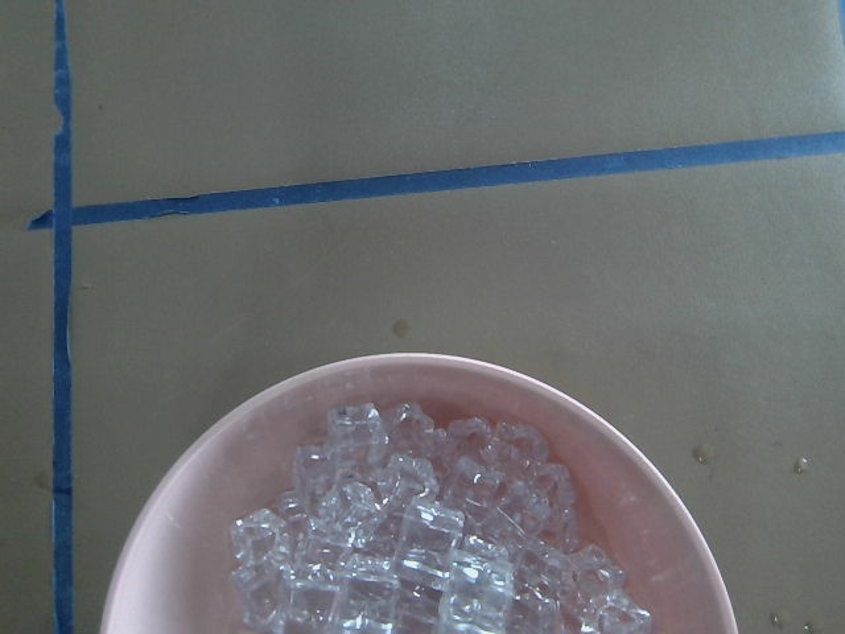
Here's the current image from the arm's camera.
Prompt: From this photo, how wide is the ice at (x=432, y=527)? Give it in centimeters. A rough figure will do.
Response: 2 cm

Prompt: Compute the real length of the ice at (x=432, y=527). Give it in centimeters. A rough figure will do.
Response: It's about 3 cm long.

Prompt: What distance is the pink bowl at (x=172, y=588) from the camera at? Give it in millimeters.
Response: Around 226 mm.

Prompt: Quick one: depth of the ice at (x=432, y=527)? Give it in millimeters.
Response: I'd estimate 245 mm.

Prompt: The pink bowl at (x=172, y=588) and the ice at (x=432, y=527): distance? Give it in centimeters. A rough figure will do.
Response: 10 cm

